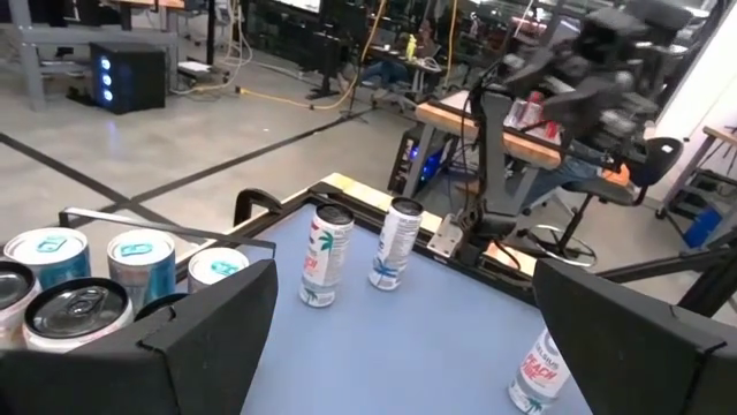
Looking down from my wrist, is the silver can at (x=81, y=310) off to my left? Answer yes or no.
Yes
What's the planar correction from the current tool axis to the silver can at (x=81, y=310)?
Left 21.4 centimeters; down 9.8 centimeters
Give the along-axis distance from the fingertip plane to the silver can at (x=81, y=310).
~12.1 centimeters
